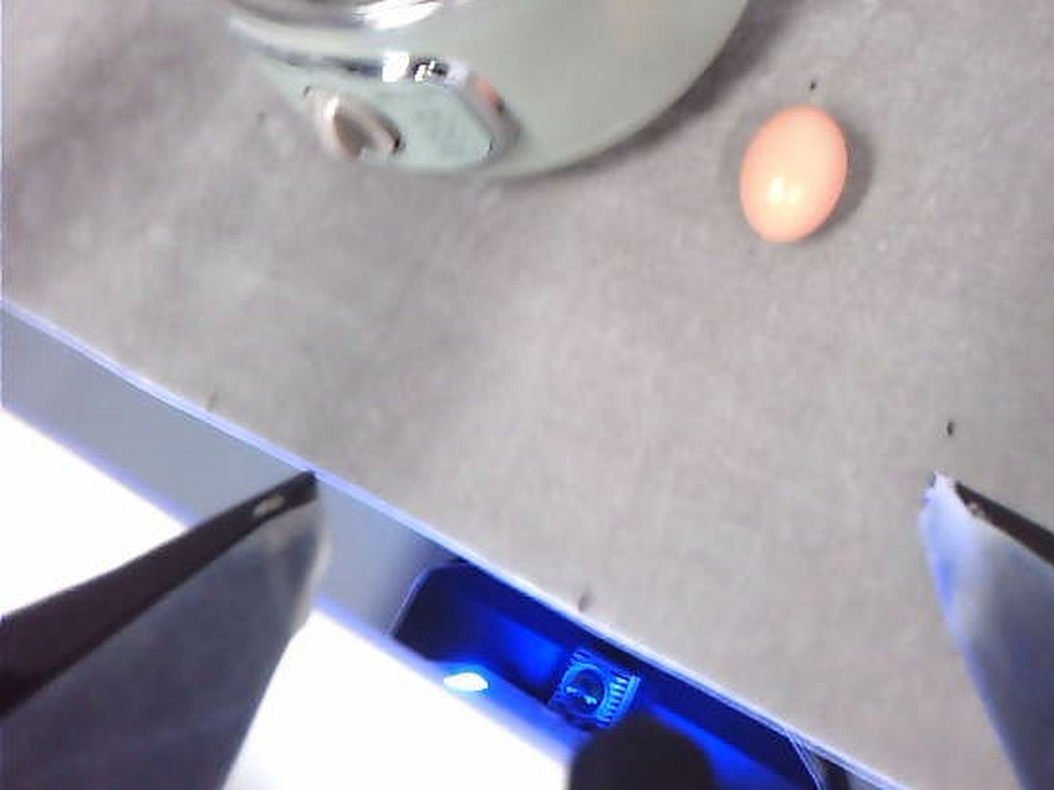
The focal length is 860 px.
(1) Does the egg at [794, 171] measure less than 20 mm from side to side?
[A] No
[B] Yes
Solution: [A]
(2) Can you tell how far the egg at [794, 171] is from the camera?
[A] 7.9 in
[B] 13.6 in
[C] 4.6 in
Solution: [B]
